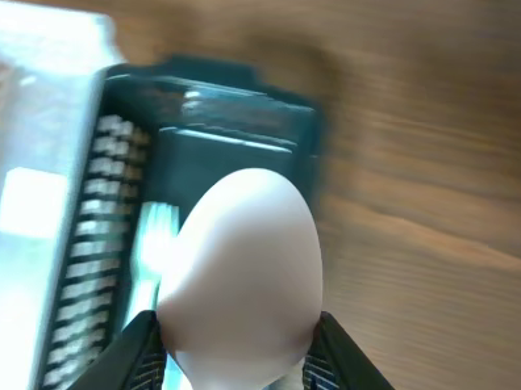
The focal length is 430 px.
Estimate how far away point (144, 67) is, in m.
0.225
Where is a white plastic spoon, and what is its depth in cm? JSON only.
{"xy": [240, 303], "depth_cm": 9.1}
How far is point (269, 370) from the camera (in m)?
0.094
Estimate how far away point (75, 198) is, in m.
0.222
